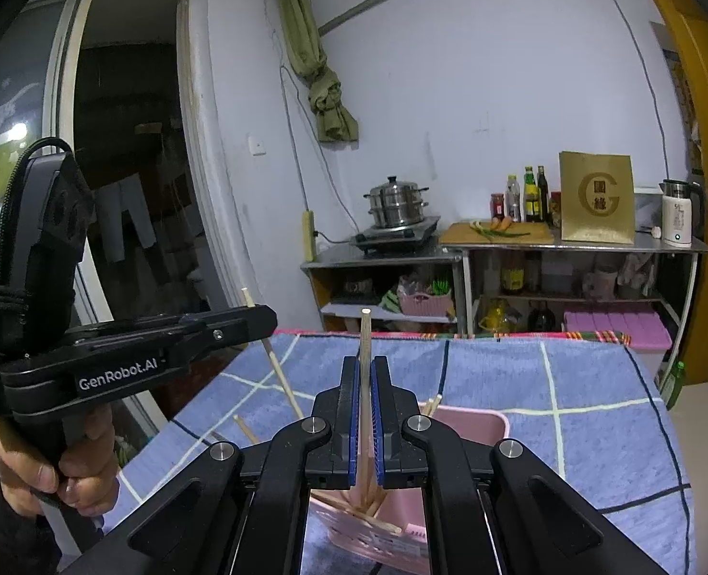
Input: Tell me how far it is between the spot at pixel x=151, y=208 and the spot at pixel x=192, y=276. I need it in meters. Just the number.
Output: 0.860
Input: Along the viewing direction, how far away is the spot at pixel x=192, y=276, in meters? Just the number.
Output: 2.380
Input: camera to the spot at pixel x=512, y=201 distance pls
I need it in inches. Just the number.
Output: 47.6
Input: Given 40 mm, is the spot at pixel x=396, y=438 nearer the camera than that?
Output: No
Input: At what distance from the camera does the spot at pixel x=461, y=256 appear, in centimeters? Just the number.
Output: 102.2
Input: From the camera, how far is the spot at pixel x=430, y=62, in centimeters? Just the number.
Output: 114.2
